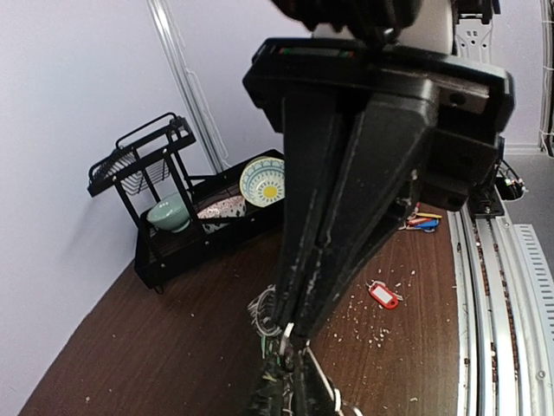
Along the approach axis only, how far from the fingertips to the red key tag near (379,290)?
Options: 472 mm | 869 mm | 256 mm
256 mm

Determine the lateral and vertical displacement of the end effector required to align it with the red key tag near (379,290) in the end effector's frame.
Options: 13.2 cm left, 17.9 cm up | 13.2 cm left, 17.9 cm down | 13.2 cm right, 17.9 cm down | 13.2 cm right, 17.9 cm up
13.2 cm right, 17.9 cm down

